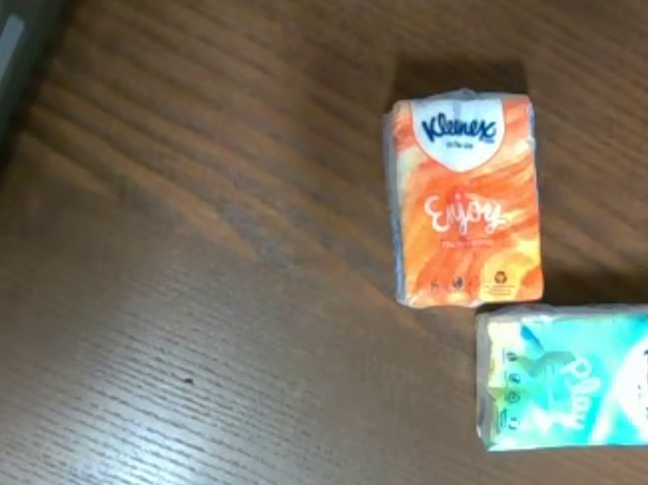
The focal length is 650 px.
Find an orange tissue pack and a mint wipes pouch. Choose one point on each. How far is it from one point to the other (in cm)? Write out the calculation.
Orange tissue pack: pixel (461, 132), depth ≈ 23.0 cm
Mint wipes pouch: pixel (577, 364), depth ≈ 23.8 cm
Offset across the image ≈ 9.4 cm
Depth offset = 23.8 - 23.0 = 0.8 cm
Total distance = sqrt(offset across the image^2 + depth offset^2) = sqrt(9.4^2 + 0.8^2) = 9.4 cm
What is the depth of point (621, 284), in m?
0.269
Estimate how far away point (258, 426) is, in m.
0.262
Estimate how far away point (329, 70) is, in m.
0.251
